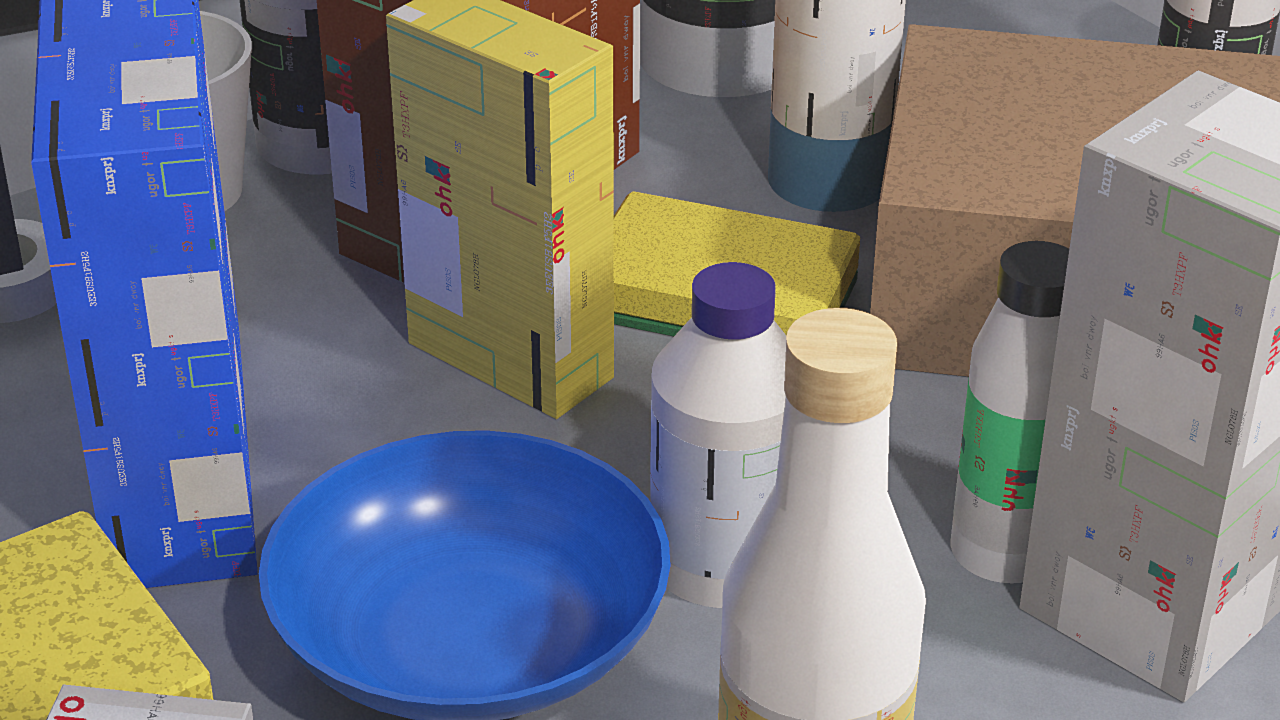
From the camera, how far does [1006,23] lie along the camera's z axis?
1251 millimetres

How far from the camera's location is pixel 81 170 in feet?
2.528

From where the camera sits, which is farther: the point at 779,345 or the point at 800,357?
the point at 779,345

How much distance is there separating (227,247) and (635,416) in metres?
0.186

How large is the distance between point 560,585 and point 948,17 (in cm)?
50.7

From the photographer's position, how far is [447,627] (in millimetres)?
861

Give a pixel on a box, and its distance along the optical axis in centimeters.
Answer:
[145, 282], 80.1 centimeters

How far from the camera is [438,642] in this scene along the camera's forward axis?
855mm

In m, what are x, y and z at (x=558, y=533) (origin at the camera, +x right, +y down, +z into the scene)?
(-0.032, 0.067, 0.892)

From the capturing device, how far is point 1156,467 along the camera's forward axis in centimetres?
79.4

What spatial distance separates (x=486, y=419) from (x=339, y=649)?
0.512ft

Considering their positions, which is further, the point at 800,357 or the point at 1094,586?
the point at 1094,586

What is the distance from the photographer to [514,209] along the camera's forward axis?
920mm

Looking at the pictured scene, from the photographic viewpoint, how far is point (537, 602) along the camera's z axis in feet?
2.862

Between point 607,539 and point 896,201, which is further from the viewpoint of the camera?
point 896,201

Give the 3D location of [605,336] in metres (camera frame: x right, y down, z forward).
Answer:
(-0.015, -0.010, 0.973)

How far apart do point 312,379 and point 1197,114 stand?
0.407 metres

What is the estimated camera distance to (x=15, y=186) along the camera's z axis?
7.780 ft
